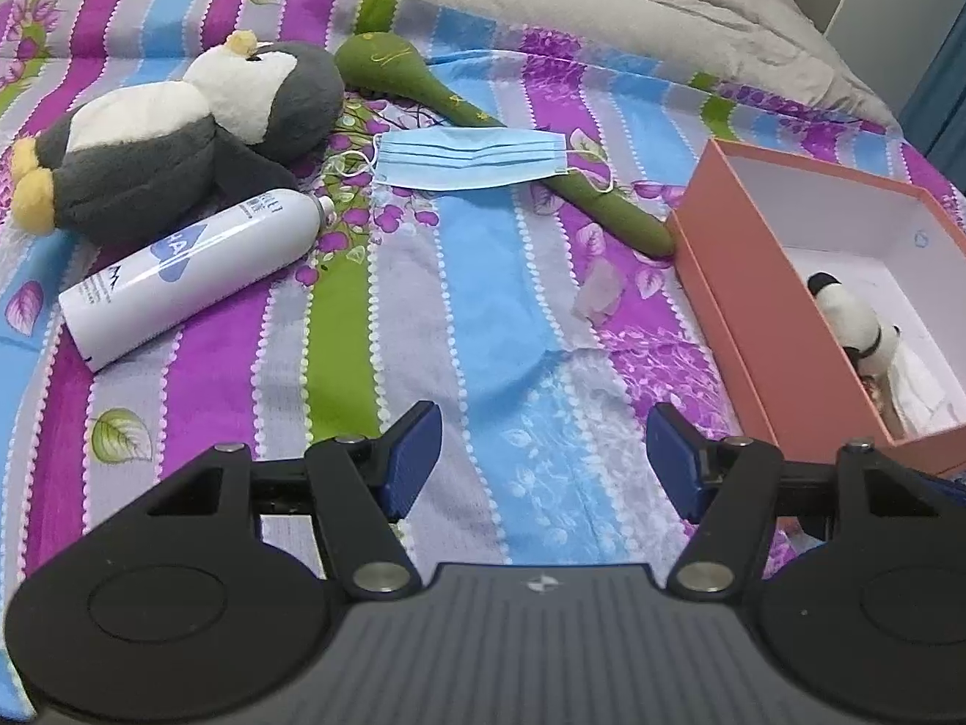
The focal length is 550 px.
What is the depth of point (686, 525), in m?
0.33
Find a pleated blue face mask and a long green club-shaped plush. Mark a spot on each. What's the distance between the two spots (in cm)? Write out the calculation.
Pleated blue face mask: pixel (430, 158), depth ~ 50.5 cm
Long green club-shaped plush: pixel (372, 62), depth ~ 57.0 cm
Gap in the image plane ~ 16.1 cm
Depth gap = 57.0 - 50.5 = 6.5 cm
Straight-line distance = sqrt(gap in the image plane**2 + depth gap**2) = sqrt(16.1**2 + 6.5**2) = 17.4 cm
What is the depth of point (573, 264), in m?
0.49
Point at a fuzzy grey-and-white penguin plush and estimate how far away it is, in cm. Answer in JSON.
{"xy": [133, 158], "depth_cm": 31.0}
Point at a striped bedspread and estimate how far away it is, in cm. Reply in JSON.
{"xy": [446, 300], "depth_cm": 41.8}
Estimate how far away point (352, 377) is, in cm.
34.8
